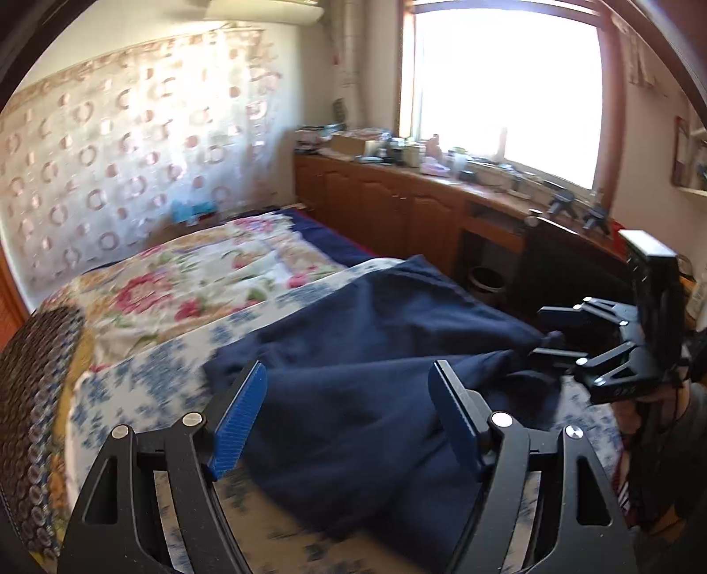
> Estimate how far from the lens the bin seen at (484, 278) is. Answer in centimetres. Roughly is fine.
141cm
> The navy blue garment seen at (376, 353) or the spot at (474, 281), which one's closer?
The navy blue garment seen at (376, 353)
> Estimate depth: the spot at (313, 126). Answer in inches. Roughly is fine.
68in
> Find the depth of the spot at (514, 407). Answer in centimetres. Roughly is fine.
21cm
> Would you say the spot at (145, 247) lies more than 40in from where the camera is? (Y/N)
Y
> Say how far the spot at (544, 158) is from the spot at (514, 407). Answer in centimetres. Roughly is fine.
155cm
